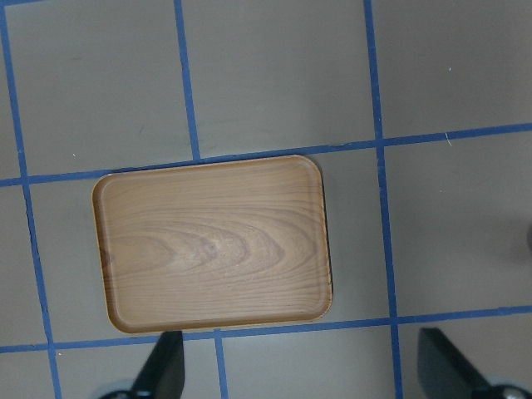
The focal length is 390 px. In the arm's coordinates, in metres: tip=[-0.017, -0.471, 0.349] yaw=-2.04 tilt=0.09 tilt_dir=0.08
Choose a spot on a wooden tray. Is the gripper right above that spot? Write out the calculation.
Wooden tray: pixel (217, 244)
Going straight down, the gripper lands at: (292, 233)
Error right in the picture ≈ -0.102 m
Error up in the picture ≈ -0.015 m
Picture right, in the arm's axes = (cos(yaw), sin(yaw)) = (cos(-2.04), sin(-2.04)) = (-0.452, -0.892)
Picture up, in the arm's axes = (-sin(yaw), cos(yaw)) = (0.892, -0.452)
Move = error right × picture right + error up × picture up = -0.102 × (-0.452, -0.892) + (-0.015) × (0.892, -0.452) = (0.033, 0.098) m
Target = tip + move = (-0.017, -0.471) + (0.033, 0.098) = (0.016, -0.373) m
Distance to move = √(0.033² + 0.098²) = 0.103 m
Lined up (within 0.02 m)? 0.103 ≥ 0.02, so no
